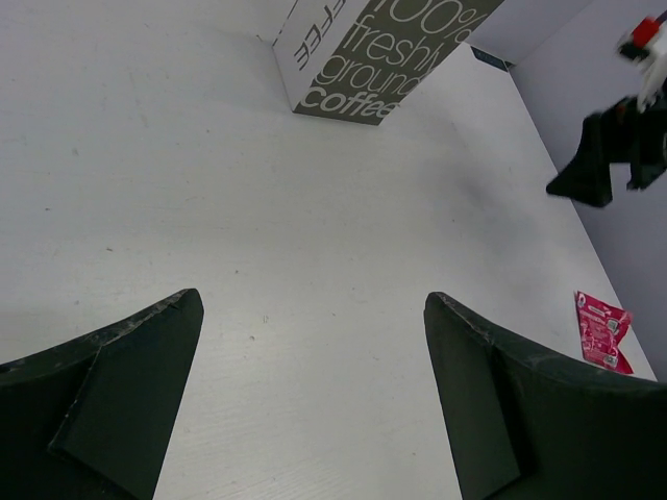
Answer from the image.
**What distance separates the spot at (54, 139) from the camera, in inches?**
11.8 in.

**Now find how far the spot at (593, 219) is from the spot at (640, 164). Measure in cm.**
38.1 cm.

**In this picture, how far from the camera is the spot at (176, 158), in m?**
0.346 m.

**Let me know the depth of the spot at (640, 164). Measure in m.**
0.419 m.

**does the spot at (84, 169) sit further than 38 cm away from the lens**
No.

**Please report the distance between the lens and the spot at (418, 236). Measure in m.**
0.471 m.

